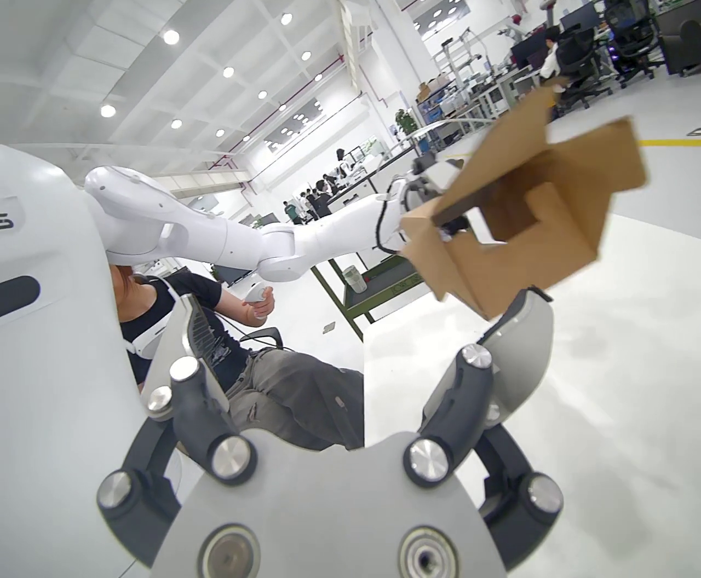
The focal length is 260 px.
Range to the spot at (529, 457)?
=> approximately 27.6 cm
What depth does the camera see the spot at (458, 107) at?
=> approximately 498.6 cm
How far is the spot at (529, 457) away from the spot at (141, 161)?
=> approximately 628.2 cm
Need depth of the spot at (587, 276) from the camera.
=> approximately 40.4 cm
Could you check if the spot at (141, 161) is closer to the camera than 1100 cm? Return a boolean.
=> true
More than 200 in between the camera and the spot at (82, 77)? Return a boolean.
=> false
